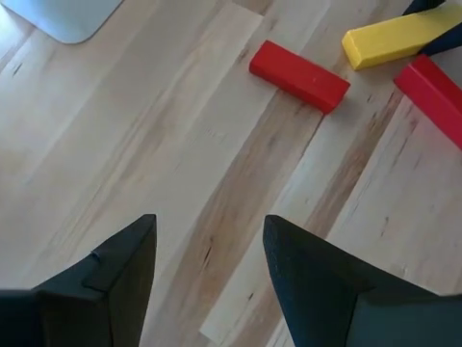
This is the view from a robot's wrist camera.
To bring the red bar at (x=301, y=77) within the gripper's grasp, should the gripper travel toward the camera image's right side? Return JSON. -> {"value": "yes"}
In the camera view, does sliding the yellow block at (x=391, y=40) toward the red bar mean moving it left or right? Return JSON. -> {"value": "left"}
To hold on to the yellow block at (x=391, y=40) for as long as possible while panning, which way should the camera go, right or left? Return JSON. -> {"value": "right"}
